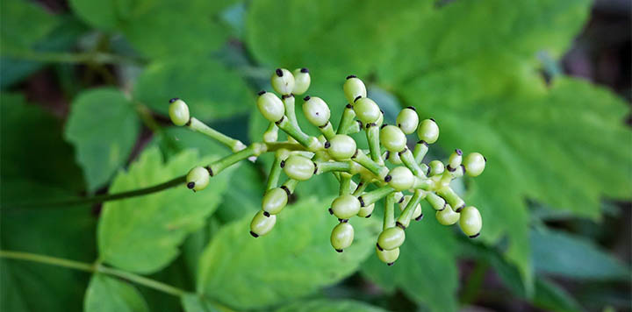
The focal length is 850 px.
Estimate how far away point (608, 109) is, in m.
0.412
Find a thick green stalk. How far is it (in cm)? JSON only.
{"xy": [215, 135], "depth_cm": 23.0}
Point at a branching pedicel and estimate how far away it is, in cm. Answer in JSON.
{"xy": [346, 163], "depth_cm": 22.6}
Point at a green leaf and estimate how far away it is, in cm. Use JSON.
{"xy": [154, 212], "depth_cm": 31.6}
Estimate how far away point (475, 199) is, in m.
0.396
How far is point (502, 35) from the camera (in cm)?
41.3
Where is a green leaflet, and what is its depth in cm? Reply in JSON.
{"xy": [280, 257], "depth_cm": 31.4}
